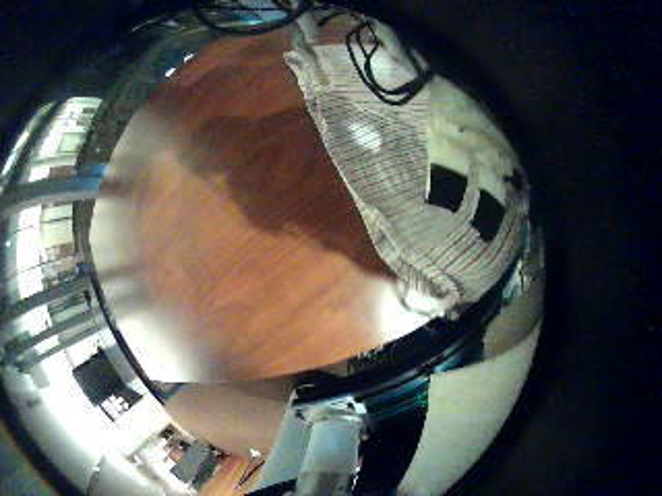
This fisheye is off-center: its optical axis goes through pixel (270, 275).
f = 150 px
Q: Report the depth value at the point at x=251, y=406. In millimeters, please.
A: Around 1235 mm.
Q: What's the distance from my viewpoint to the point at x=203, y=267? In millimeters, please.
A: Around 167 mm.
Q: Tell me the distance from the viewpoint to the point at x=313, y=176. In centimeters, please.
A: Around 10.8 cm.
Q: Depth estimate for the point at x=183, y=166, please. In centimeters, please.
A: Around 14.7 cm.
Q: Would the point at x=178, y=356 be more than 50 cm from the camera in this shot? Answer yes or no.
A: No.
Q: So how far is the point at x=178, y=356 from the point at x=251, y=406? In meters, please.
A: Around 1.516 m.
